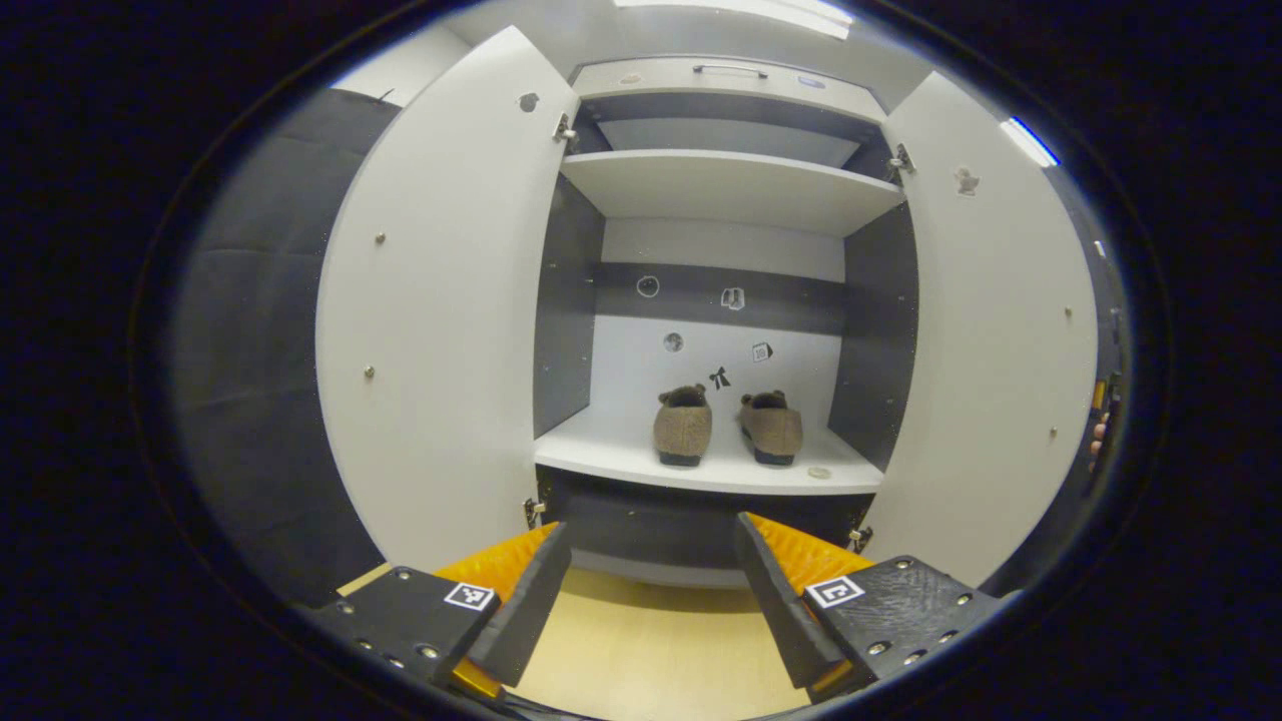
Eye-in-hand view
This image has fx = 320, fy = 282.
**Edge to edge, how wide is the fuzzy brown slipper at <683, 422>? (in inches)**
3.1

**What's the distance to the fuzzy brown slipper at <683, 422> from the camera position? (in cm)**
41.9

